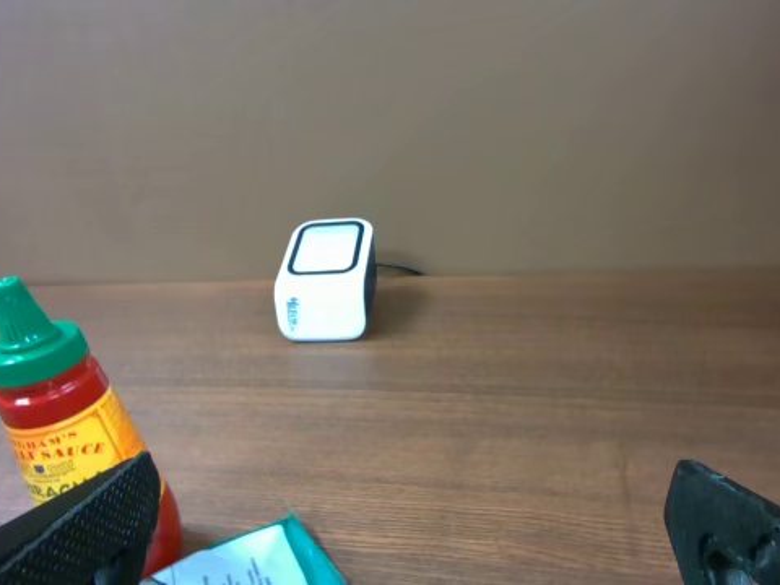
To reach the white scanner, does the green-capped sauce bottle need to go left or right, judging by the image?
Answer: right
Would the gripper fingertips overshoot the white scanner given a forward move of 6.4 inches? Write 1 for yes and 0 for no.
Answer: 0
Answer up or down. In the frame, which way is the green-capped sauce bottle from the white scanner?
Answer: down
